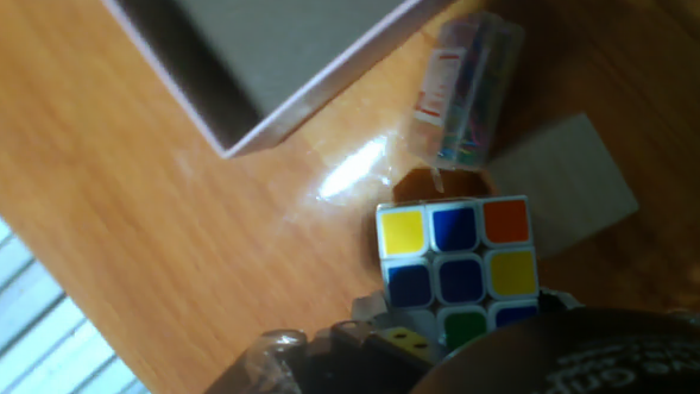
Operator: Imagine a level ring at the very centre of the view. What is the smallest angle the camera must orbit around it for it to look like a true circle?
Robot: 10 degrees.
